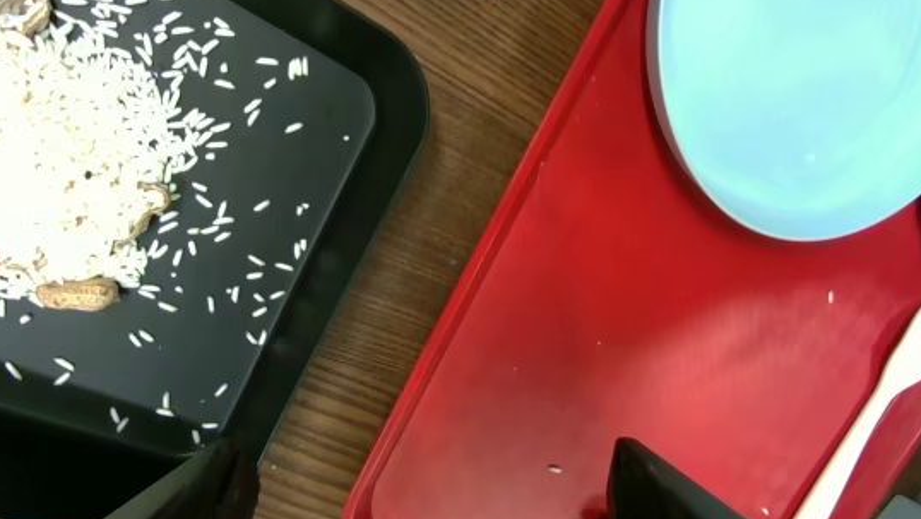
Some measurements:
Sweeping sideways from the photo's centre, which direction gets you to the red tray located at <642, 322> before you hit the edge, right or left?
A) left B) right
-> B
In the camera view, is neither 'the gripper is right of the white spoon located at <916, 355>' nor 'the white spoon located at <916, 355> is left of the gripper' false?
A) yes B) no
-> B
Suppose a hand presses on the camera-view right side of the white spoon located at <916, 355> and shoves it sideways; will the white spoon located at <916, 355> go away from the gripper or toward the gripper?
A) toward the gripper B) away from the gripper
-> A
